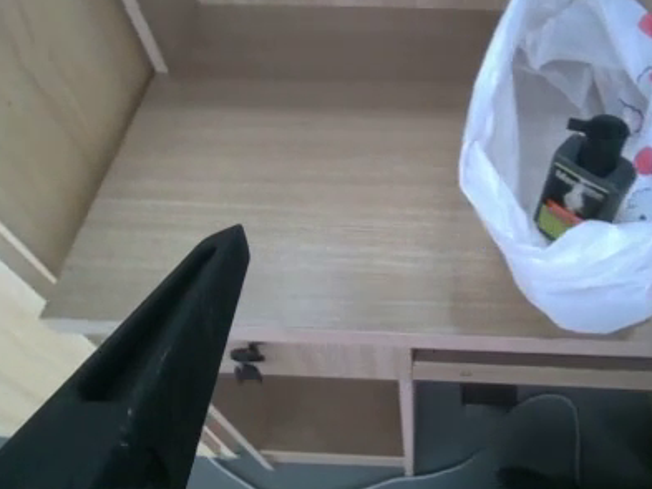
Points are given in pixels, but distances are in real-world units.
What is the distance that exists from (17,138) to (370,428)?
70.7 cm

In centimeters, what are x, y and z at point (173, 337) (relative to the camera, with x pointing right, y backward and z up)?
(-2.5, -9.6, -1.6)

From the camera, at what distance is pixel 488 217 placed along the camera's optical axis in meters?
0.378

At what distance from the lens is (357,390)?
1.015m

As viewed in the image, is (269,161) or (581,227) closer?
(581,227)

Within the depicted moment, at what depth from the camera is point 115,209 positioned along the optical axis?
1.839 ft

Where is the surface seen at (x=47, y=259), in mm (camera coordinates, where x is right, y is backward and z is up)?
(-254, -550, -15)

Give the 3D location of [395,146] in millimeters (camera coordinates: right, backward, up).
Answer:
(71, -572, 100)

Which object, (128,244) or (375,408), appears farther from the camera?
(375,408)

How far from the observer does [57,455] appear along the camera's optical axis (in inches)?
3.04

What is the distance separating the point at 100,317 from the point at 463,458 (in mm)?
782

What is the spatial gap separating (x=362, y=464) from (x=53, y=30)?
85.7cm

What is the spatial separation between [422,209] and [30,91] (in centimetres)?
35.4

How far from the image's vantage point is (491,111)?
17.56 inches

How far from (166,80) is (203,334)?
0.620 metres

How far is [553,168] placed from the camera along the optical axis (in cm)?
42.7

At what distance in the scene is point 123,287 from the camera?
1.668 feet

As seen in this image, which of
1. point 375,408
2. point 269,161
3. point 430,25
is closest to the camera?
point 269,161

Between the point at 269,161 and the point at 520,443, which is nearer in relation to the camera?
the point at 269,161

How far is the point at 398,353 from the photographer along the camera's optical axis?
515 mm

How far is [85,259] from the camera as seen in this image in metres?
0.531

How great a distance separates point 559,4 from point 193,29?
1.442 feet

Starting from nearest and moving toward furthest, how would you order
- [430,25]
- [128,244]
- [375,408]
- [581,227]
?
[581,227], [128,244], [430,25], [375,408]
